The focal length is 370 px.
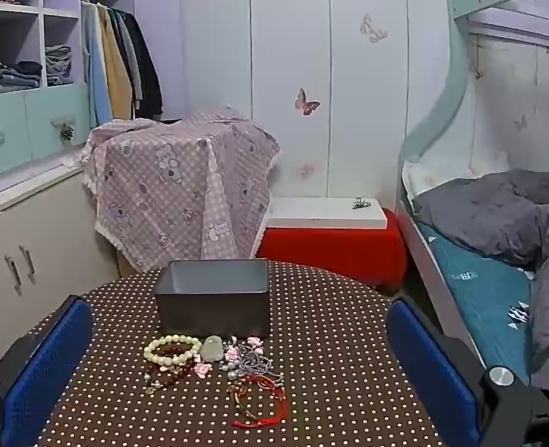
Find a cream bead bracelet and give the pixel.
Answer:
(172, 349)

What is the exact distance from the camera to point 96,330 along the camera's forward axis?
17.96 inches

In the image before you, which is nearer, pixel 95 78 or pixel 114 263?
pixel 95 78

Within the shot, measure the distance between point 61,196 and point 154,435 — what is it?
0.965 m

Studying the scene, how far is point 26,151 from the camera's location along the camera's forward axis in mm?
957

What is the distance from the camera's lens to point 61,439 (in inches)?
10.94

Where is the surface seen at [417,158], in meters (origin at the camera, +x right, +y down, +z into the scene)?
(0.738, -0.319, 1.764)

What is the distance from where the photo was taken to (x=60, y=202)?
3.371 feet

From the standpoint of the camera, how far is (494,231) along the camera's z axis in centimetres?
116.2

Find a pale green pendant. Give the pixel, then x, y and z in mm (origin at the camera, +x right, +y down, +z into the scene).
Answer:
(212, 347), at (-74, 154, 431)

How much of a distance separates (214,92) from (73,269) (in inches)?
44.40

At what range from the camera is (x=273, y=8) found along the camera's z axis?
62.09 inches

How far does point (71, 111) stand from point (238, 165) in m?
0.684

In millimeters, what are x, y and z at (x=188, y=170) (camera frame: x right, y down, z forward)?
(-279, -174, 1167)

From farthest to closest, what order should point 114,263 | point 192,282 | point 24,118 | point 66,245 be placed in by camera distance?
1. point 114,263
2. point 66,245
3. point 24,118
4. point 192,282

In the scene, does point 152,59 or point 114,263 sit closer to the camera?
point 114,263

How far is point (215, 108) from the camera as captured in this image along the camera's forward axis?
1.772 meters

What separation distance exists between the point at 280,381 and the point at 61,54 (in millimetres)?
1373

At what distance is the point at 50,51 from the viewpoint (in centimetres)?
106.7
